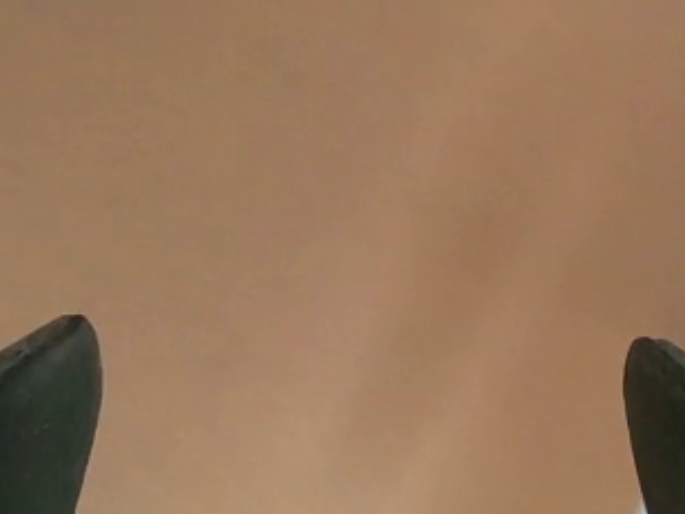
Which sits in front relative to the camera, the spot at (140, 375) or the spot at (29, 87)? Between the spot at (140, 375) and the spot at (29, 87), the lens is nearest to the spot at (29, 87).
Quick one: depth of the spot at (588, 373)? In camera coordinates, the spot at (588, 373) has a depth of 12.9in.
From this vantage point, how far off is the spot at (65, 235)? The spot at (65, 235) has a depth from the camera of 8.8in.
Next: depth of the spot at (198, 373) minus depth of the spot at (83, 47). In this image, the spot at (198, 373) is behind the spot at (83, 47) by roughly 1.5in.
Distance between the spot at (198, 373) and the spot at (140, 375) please Going straight from the spot at (198, 373) to the spot at (140, 375) covers 0.6in.
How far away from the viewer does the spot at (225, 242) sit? Relative to the camera, the spot at (225, 242) sits at a depth of 9.6in.
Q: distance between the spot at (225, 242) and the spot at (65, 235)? The vector from the spot at (225, 242) to the spot at (65, 235) has a length of 1.6in.
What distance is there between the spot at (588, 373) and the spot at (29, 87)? In the real scene, the spot at (588, 373) and the spot at (29, 87) are separated by 8.2in, point to point.
